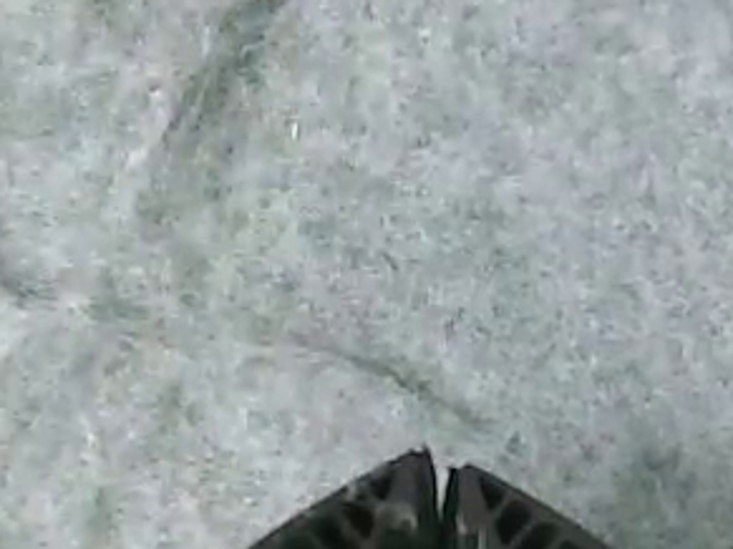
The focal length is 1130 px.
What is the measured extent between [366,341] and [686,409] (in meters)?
0.05

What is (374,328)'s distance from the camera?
0.17m

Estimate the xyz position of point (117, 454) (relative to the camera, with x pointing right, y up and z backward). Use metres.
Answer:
(-0.036, -0.027, -0.173)

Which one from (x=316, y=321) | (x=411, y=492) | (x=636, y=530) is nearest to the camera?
(x=411, y=492)

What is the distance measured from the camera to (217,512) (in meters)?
0.17

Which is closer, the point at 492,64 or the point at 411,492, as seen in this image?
the point at 411,492

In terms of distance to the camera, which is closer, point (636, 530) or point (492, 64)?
point (636, 530)

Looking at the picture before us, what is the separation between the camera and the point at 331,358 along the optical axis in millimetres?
173

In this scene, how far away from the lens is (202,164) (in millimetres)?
189

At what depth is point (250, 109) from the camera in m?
0.19

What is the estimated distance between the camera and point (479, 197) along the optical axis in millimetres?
179

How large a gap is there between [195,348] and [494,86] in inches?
2.49

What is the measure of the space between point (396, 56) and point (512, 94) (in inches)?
0.81

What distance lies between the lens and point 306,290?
179 millimetres

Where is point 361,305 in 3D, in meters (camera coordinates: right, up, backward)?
(-0.001, -0.005, -0.176)

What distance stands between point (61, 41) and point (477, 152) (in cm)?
7.4

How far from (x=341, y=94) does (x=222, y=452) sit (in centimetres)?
6.1

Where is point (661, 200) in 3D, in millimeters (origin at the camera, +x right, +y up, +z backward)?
(46, 12, -174)

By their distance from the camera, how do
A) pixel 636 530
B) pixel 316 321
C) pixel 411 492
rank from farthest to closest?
pixel 316 321
pixel 636 530
pixel 411 492

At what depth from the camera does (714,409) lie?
6.31 inches

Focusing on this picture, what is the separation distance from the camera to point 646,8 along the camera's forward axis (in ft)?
0.61
